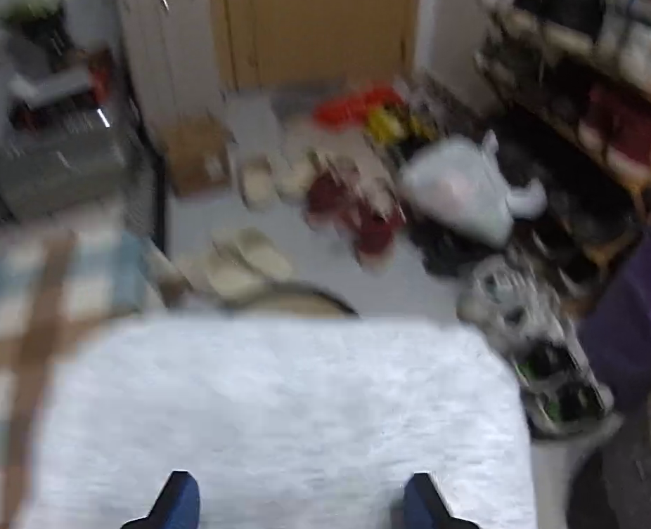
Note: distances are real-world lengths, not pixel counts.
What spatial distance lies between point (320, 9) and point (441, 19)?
54.0 cm

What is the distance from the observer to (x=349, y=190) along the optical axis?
1.207 m

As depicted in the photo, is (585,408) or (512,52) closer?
(585,408)

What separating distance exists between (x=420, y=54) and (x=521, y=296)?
58.26 inches

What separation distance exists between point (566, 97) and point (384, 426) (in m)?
1.100

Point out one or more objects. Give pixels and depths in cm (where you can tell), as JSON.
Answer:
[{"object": "shoe rack", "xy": [607, 35]}, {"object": "flat grey garment", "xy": [283, 414], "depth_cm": 14.1}]

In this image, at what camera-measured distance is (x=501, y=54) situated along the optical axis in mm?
1092

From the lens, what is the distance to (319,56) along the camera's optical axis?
1.846 meters

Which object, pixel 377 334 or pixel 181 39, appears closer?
pixel 377 334

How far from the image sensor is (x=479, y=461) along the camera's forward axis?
5.28 inches

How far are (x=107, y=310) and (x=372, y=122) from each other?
1.268 metres

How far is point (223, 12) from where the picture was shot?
159.0cm

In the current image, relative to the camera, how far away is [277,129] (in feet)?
4.904

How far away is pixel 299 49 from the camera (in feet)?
5.921

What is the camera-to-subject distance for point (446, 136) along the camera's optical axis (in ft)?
4.336

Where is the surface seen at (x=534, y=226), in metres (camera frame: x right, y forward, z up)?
(0.549, 1.066, 0.125)

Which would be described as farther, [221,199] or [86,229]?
[221,199]

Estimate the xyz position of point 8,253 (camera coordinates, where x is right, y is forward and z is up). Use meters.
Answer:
(-0.444, 0.504, 0.043)
